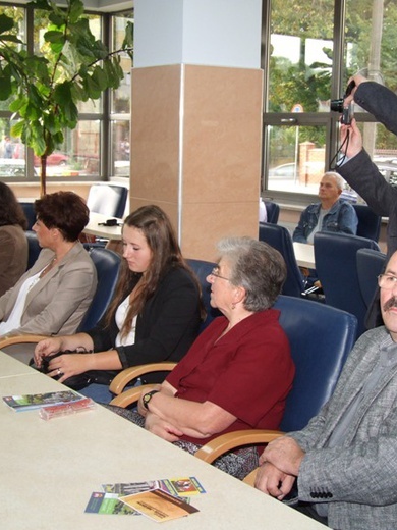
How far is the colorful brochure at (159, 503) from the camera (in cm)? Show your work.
Endpoints: (119, 498), (198, 510)
Physical size ≈ 16.2 cm
Size in the image = sqrt((198 - 119)^2 + (510 - 498)^2) = 80 px
Focal length ≈ 840 px
Depth = focal length * physical size / size in the image = 840 * 16.2 / 80 = 170.1 cm
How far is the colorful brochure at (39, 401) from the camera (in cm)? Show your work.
Endpoints: (8, 406), (87, 398)
Physical size ≈ 22.5 cm
Size in the image = sqrt((87 - 8)^2 + (406 - 398)^2) = 79 px
Depth = focal length * physical size / size in the image = 840 * 22.5 / 79 = 239.2 cm
